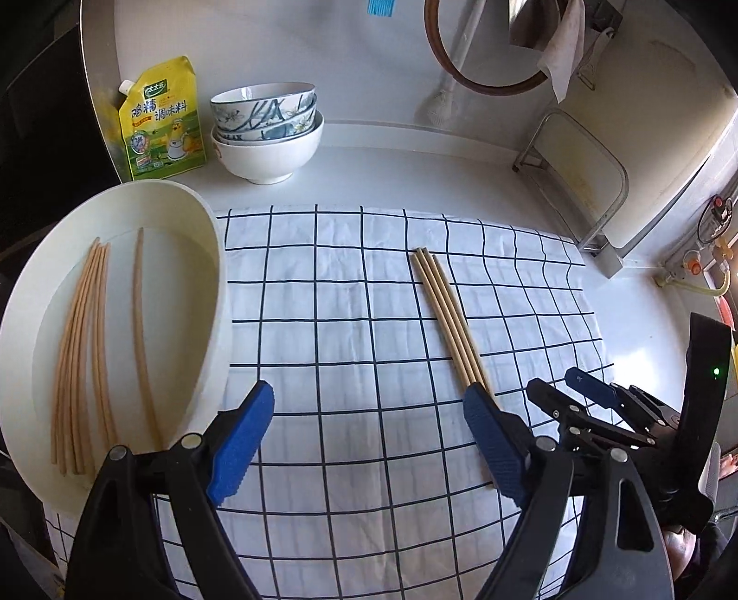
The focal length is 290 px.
* **the spot at pixel column 383, row 343 distance from viewpoint:** 23.7 centimetres.
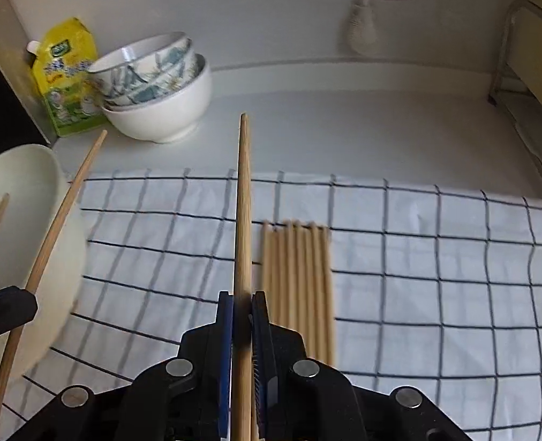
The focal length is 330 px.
* **the spot at pixel column 490, row 31 distance from viewpoint:** 30.2 centimetres.
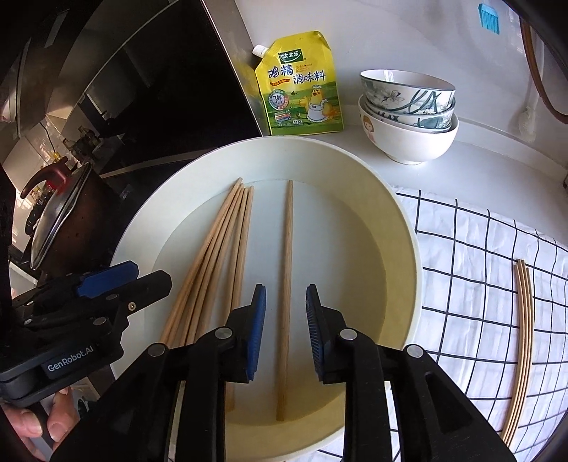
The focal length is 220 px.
* **the spot at pixel column 198, row 103 distance from viewpoint:** 28.2 centimetres.
